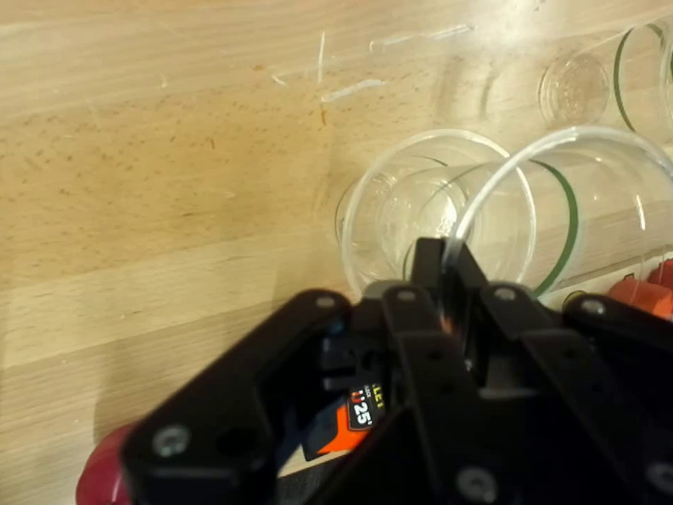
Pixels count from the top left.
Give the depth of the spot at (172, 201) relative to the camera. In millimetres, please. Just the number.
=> 293
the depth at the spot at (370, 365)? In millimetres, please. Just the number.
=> 129
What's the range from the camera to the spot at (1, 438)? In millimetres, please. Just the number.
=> 294
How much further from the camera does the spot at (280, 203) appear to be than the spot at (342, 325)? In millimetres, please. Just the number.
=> 185
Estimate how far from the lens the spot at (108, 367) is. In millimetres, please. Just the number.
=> 302
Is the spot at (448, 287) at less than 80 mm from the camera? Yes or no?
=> no
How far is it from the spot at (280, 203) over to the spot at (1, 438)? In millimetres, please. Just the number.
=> 202
